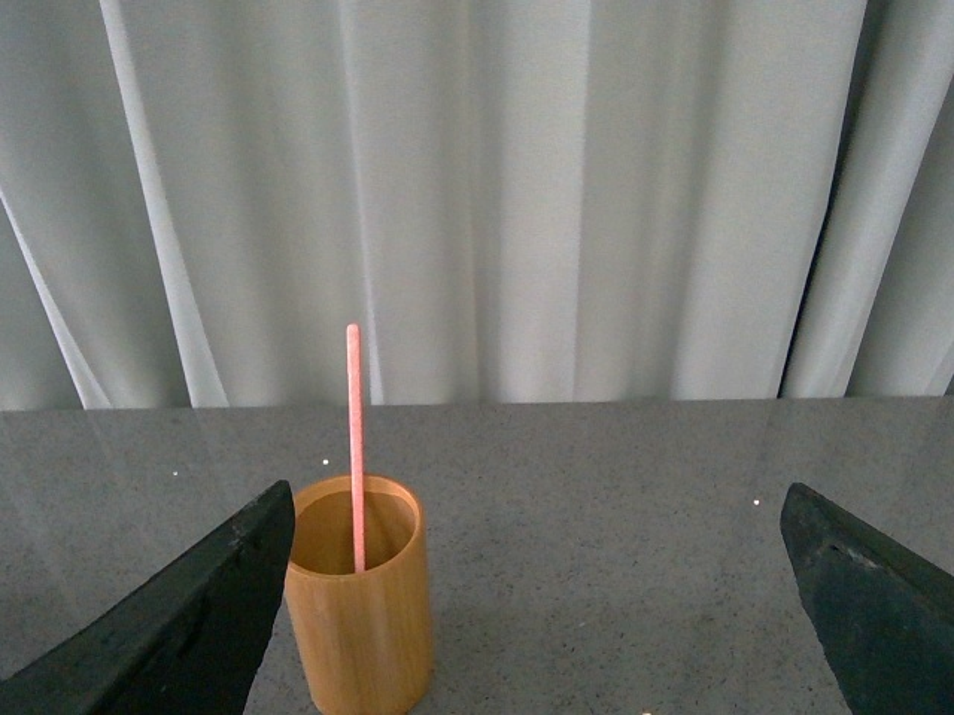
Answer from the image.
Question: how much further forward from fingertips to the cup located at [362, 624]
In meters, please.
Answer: Around 0.117 m to go.

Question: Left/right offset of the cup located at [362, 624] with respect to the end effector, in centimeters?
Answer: Close to 6.6 cm left.

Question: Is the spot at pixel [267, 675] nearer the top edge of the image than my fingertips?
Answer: No.

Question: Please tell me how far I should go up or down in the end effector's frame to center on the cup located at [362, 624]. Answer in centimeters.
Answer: Shift 19.4 cm down.

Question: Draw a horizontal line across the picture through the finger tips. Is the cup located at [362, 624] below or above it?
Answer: In the picture, the cup located at [362, 624] is below the finger tips.

